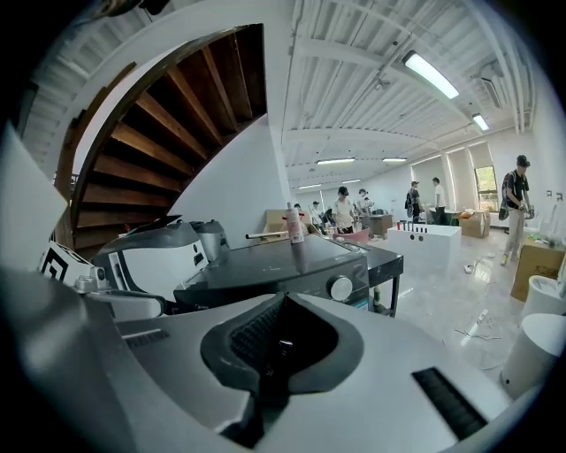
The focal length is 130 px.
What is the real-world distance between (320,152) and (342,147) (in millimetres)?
618

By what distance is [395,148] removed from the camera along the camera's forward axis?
120.99 inches

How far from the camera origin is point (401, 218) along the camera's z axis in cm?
388.7

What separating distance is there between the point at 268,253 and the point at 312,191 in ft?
16.981

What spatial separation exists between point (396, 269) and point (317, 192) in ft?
16.328

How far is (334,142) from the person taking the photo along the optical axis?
2.818 metres

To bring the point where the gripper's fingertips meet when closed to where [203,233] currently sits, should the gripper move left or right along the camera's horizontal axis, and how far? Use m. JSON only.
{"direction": "left", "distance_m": 0.753}

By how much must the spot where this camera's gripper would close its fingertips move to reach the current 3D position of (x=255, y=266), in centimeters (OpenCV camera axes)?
(-10.0, 7.9, 33.7)

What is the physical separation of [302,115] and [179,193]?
2.253m

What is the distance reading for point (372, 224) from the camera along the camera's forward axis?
3.807m

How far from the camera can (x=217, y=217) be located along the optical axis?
1.653 m

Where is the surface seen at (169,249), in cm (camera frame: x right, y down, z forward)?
(-54.4, 10.1, 50.3)

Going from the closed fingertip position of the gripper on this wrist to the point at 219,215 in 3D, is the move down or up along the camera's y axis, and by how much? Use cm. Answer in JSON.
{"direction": "up", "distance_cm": 22.2}

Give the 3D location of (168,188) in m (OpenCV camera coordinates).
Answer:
(-1.400, -0.469, 1.256)

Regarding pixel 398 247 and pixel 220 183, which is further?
pixel 398 247

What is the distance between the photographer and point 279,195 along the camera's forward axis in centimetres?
179.4

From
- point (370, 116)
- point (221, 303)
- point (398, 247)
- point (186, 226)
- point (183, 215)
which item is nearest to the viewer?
point (221, 303)

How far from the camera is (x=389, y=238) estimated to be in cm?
268.0

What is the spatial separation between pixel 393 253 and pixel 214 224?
66.47 inches

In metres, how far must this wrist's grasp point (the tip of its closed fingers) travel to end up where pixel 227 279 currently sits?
0.326

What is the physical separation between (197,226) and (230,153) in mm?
1083

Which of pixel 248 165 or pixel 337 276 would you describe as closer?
pixel 337 276

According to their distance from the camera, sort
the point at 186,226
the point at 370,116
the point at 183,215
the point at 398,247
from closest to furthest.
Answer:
the point at 186,226, the point at 183,215, the point at 370,116, the point at 398,247

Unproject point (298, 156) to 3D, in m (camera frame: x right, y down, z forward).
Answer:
(0.338, -2.002, 3.446)

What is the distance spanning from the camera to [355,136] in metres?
2.437

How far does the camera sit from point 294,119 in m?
1.919

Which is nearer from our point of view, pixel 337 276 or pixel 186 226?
pixel 337 276
